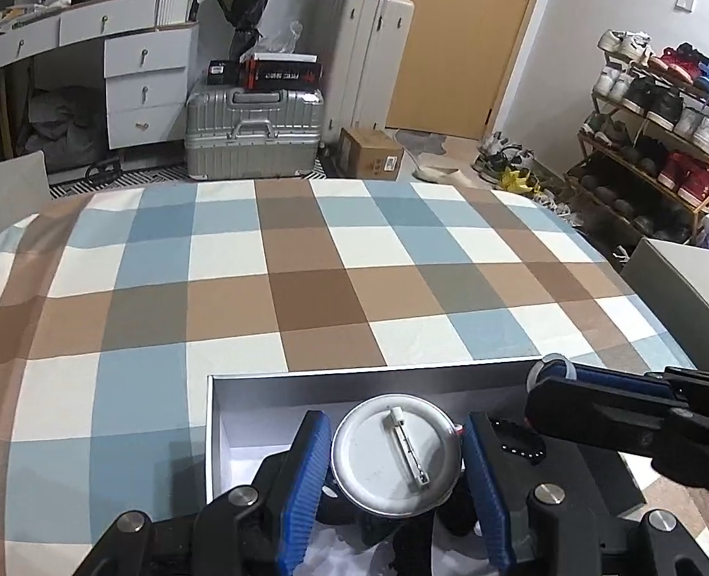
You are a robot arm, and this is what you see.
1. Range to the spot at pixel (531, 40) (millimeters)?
1837 millimeters
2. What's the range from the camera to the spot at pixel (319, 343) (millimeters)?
256 millimeters
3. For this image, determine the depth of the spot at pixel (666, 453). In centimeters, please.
7.2 centimeters
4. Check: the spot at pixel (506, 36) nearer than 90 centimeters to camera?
no
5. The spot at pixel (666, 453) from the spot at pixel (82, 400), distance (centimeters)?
27.8 centimeters
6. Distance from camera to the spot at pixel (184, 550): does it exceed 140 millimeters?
no
